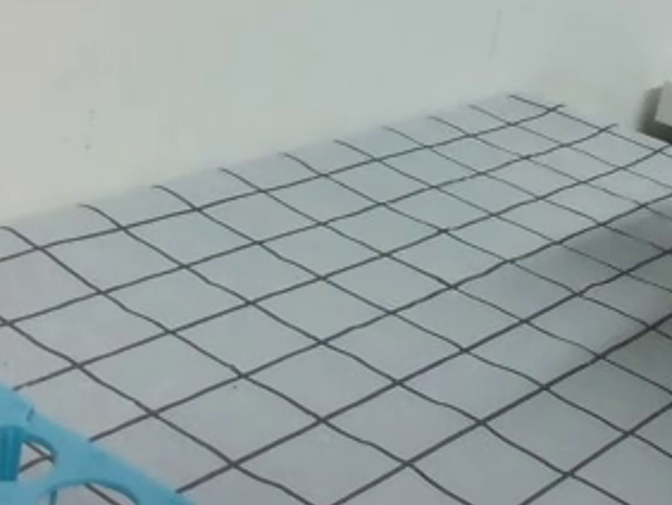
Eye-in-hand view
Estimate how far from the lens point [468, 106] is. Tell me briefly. Relative to the camera, point [468, 106] sits at a depth of 101.0cm.
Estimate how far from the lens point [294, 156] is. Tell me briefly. Relative to the camera, point [294, 156] sits at a depth of 84.8cm.
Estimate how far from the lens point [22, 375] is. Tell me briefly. Relative to the camera, point [22, 375] sits at a depth of 54.5cm.
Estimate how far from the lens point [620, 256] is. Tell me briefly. Relative to the camera, point [620, 256] sits at a depth of 80.4cm.
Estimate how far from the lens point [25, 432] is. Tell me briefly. Relative to the camera, point [25, 432] sits at a depth of 40.2cm.
